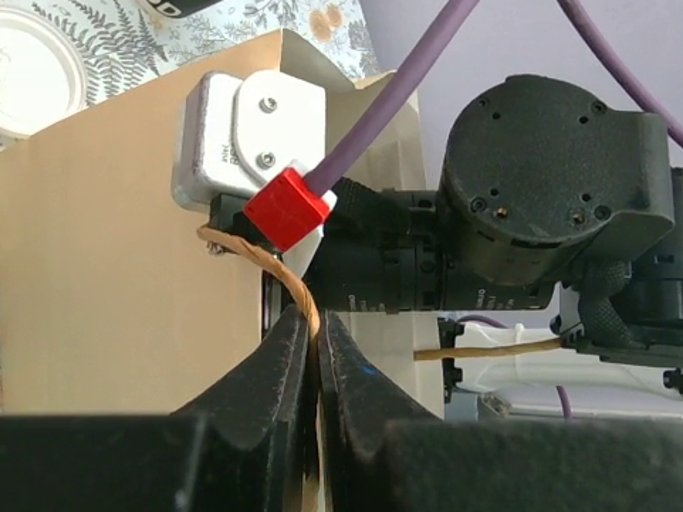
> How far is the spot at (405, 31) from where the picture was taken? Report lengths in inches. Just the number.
31.4
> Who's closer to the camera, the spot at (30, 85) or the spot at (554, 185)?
spot at (554, 185)
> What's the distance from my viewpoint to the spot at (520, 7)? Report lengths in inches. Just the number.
27.9
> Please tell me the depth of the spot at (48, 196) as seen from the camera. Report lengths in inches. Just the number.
13.1
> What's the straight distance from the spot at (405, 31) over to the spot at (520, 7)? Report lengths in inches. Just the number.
6.4
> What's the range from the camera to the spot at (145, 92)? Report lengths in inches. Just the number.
11.3
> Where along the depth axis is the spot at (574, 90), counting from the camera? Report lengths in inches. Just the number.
6.9
